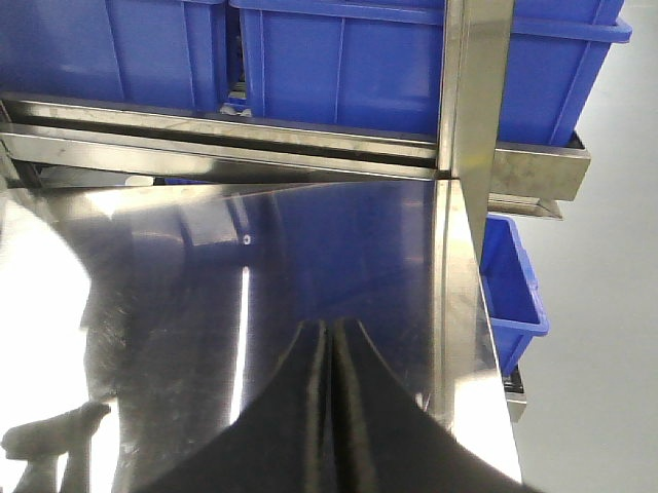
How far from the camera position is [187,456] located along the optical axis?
362 mm

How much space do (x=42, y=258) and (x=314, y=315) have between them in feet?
1.023

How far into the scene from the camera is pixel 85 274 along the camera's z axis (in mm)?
524

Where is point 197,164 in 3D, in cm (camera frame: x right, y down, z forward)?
(-17.1, -8.5, 66.9)

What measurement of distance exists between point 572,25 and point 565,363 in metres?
0.978

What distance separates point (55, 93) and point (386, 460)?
798mm

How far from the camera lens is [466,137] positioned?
0.584 meters

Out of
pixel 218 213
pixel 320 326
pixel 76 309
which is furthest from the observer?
pixel 218 213

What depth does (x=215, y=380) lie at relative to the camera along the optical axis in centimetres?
40.9

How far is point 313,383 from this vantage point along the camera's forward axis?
3.44 inches

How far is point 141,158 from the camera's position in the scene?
2.205ft

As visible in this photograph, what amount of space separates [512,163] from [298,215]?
0.935 feet

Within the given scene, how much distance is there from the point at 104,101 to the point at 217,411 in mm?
487

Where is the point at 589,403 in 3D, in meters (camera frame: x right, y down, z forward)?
(0.617, 0.410, 1.210)

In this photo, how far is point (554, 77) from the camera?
62.4 centimetres

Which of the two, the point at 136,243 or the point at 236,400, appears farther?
the point at 136,243

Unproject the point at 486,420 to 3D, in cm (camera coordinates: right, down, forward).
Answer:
(11.4, 13.8, 36.8)

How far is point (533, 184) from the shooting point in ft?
2.186

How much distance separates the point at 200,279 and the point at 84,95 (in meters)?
0.388

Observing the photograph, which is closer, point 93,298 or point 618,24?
point 93,298

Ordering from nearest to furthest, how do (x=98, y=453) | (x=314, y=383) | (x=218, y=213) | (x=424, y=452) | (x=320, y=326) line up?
(x=424, y=452) < (x=314, y=383) < (x=320, y=326) < (x=98, y=453) < (x=218, y=213)

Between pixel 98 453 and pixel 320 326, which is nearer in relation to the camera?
pixel 320 326

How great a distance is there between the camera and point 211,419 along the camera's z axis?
0.382 meters
